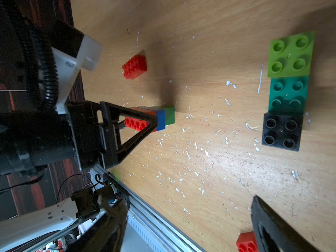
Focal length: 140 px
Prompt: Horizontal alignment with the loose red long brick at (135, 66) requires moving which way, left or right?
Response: Confirmed: left.

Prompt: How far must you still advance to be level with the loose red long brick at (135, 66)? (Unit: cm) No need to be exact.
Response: About 26 centimeters, forward only.

